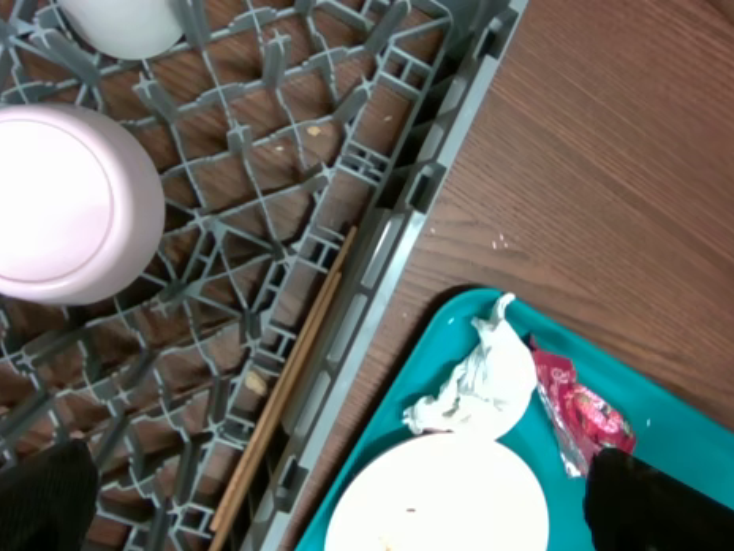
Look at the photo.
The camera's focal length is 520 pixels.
If the gripper were to line up with the wooden chopstick located at 234,496, would it shift left or right? Left.
How much higher or lower than the tool line is the wooden chopstick located at 234,496, as seen by the wrist camera? Round it. Down by 0.23 m.
Would the gripper still be short of the white cup located at 45,184 after advancing 0.1 m in the direction it points? (Y/N) Y.
How much farther forward along the approach axis is the wooden chopstick located at 234,496 than the fingertips? Round it. ~0.20 m.
Horizontally speaking, is the white cup located at 45,184 right of the tool tip? (Y/N) N.
